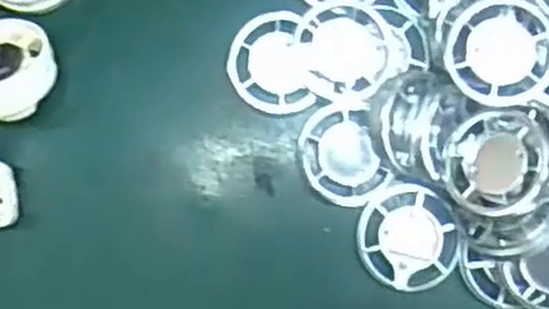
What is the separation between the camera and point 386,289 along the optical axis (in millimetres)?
311

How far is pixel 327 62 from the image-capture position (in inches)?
12.00

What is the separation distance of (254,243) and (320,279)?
2.9 centimetres

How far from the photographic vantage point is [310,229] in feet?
1.029

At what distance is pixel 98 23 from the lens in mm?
321

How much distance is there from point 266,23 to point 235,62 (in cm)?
1.9

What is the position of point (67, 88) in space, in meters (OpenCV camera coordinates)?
(-0.082, -0.026, 0.321)

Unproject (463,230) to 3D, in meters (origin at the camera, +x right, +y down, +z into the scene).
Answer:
(0.072, 0.029, 0.304)

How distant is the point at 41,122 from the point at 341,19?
0.125 metres

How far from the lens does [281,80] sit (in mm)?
307

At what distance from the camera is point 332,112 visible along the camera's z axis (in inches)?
11.99

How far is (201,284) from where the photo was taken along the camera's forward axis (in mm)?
312

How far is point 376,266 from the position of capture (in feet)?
0.999

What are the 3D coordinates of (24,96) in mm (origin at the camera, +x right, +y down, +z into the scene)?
(-91, -21, 296)

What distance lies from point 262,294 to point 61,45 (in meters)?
0.126

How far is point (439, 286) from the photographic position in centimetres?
31.3

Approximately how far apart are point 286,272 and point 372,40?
9.5 centimetres

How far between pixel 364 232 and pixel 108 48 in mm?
125
